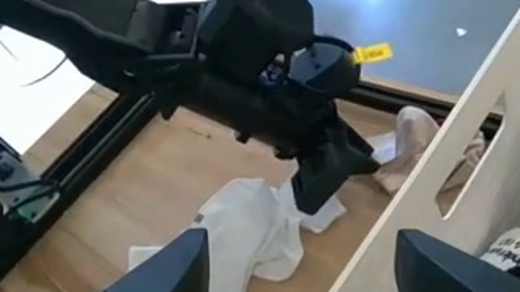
**Question:** After going 60 centimetres forward, am I still short of the cloth at (401, 146)?
**Answer:** No

**Question:** how much further forward from fingertips to the white garment at (249, 217)
**Answer:** 34.7 centimetres

**Question:** In image terms, is the cloth at (401, 146) left of the end effector?
**Answer:** No

**Question:** what sideways move puts the gripper in line with the white garment at (249, 217)?
**Answer:** 2.6 centimetres to the left

